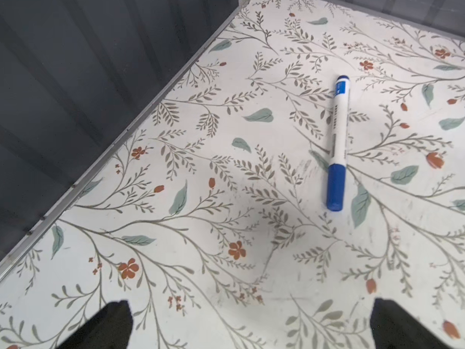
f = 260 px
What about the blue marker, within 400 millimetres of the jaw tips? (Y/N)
Y.
